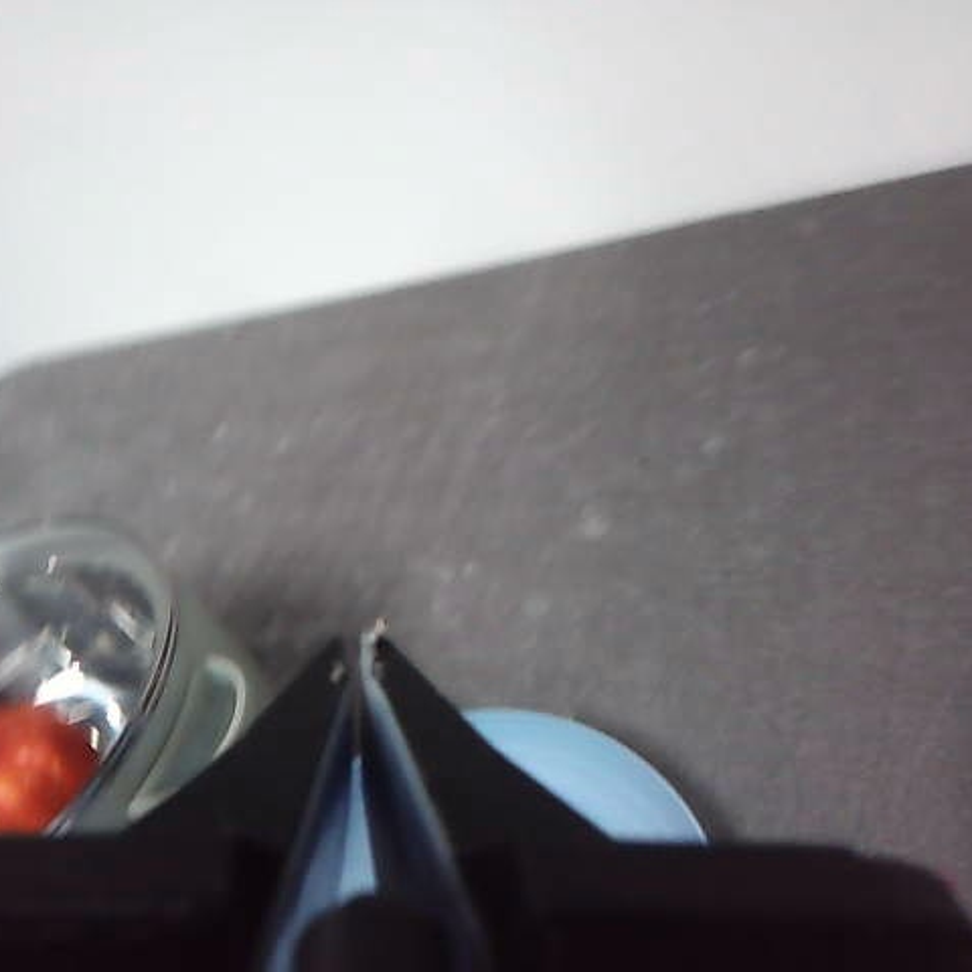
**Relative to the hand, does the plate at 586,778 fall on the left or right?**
Right.

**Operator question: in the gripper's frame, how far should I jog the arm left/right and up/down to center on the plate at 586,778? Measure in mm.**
101 millimeters to the right, then 195 millimeters down.

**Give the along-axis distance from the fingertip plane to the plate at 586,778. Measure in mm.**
Approx. 213 millimeters.

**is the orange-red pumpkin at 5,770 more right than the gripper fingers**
No.

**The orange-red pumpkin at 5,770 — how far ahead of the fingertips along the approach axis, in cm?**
Approx. 22.5 centimeters.

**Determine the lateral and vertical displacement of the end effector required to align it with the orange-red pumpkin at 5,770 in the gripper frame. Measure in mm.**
159 millimeters to the left, then 199 millimeters down.

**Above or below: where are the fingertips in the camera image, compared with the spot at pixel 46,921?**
Above.

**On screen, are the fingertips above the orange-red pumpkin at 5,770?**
Yes.

